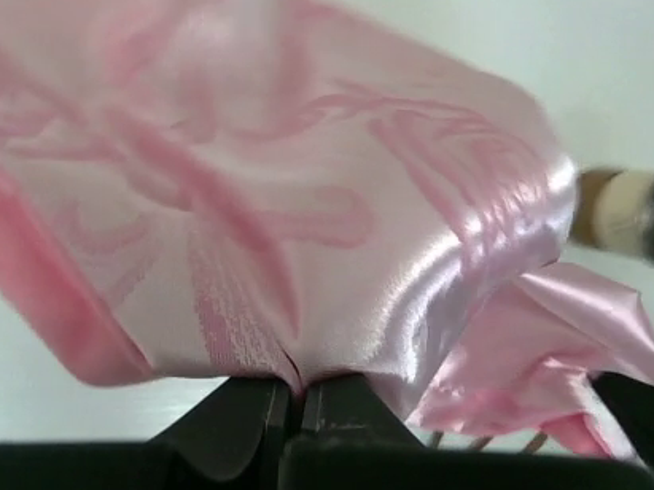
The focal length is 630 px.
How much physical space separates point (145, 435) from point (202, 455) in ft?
1.047

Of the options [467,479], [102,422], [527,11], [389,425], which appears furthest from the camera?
[527,11]

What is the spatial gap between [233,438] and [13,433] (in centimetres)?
30.6

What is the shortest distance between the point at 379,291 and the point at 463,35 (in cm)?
36.3

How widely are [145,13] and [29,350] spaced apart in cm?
18.7

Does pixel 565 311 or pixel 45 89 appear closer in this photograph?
pixel 45 89

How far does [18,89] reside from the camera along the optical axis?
0.912 feet

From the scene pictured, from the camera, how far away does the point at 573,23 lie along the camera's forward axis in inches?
20.10

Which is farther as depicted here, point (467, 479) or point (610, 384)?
point (610, 384)

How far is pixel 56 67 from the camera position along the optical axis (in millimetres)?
287

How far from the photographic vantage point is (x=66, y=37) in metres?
0.292

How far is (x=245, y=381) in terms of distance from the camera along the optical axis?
10.4cm

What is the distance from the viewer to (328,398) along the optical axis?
96mm

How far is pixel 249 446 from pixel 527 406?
310 mm

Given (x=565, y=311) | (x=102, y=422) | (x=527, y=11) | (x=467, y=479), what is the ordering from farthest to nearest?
(x=527, y=11) → (x=102, y=422) → (x=565, y=311) → (x=467, y=479)

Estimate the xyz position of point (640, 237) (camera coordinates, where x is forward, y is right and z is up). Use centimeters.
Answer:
(47.3, 23.9, 0.5)

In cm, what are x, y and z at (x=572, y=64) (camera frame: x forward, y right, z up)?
(51.7, 20.2, 14.9)

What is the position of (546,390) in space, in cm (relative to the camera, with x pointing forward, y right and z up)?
(34.9, 12.4, -8.2)

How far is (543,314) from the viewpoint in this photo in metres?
0.328

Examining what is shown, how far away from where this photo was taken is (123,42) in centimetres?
30.3

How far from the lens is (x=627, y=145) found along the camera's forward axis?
1.881 ft

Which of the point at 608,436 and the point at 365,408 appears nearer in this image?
the point at 365,408

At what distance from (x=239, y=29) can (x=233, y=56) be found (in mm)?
21
